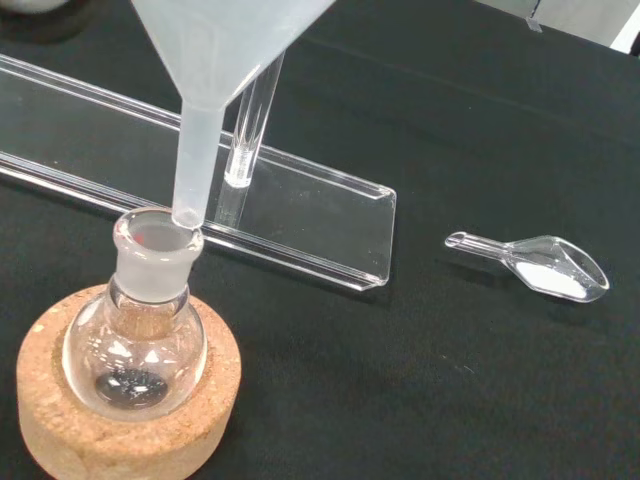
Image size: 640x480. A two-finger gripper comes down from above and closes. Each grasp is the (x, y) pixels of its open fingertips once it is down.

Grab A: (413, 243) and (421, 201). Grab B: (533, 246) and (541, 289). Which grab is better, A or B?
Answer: B

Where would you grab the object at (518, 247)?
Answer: [[508, 236], [514, 288]]

